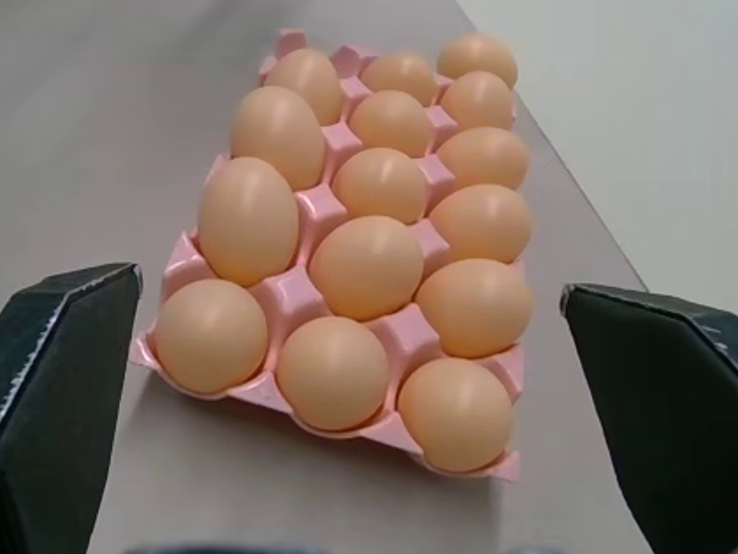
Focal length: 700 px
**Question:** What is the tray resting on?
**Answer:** The tray is resting on a flat grey surface.

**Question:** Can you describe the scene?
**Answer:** A pink moulded tray filled with light brown eggs sits on a plain grey surface. Two dark gripper fingers reach in from the left and right edges of the view.

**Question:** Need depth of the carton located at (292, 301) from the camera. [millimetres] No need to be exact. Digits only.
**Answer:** 249

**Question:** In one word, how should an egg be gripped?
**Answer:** Gently

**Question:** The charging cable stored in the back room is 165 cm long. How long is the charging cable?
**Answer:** The charging cable is 165 cm long.

